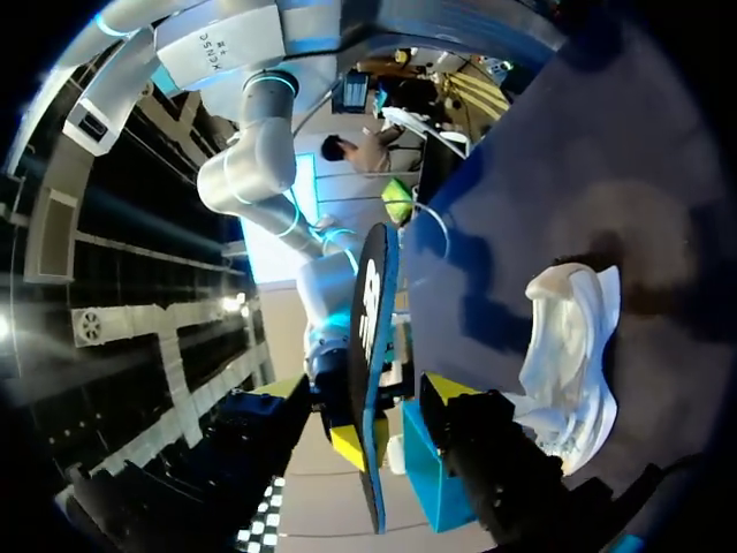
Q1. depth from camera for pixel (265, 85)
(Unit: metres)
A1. 0.346

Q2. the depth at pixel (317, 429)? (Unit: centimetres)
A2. 230.3

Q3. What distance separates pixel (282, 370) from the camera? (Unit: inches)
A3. 93.7

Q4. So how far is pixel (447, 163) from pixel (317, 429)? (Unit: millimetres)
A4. 2702

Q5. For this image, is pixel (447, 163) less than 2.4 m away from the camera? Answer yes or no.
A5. yes

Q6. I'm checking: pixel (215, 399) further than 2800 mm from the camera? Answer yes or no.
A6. yes

